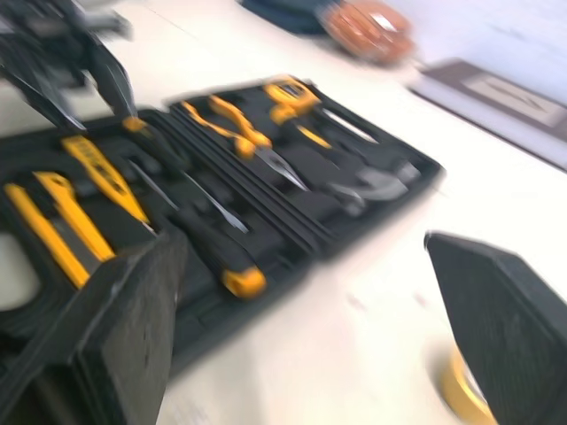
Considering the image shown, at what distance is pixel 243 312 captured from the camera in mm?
197

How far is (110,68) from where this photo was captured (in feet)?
0.878

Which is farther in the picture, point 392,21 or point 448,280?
point 392,21

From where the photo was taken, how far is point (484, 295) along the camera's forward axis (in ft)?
0.239

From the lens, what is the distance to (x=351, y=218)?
0.274m

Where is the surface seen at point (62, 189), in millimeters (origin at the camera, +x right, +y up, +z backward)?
(-148, 16, -229)

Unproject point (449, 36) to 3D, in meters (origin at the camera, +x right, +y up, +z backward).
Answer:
(0.315, 0.337, -0.652)

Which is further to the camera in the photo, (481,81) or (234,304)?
(481,81)

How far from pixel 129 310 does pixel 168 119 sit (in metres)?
0.271

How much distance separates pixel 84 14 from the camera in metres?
0.248

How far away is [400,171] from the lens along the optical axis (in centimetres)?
33.9

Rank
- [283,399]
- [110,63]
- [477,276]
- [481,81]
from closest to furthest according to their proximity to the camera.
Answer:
[477,276]
[283,399]
[110,63]
[481,81]

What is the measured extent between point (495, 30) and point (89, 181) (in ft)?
2.271

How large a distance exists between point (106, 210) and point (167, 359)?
17.5 centimetres

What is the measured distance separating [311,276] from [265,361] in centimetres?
7.2

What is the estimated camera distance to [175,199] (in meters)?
0.243

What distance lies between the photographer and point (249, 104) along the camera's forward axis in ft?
1.207

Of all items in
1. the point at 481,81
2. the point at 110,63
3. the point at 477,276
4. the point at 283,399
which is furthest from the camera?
the point at 481,81

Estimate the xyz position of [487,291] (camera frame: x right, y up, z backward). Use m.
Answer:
(0.043, -0.016, -0.072)

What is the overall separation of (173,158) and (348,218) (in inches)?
5.70

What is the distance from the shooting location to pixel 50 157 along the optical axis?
248 mm

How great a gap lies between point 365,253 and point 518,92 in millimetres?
472

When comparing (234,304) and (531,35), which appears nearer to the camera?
(234,304)
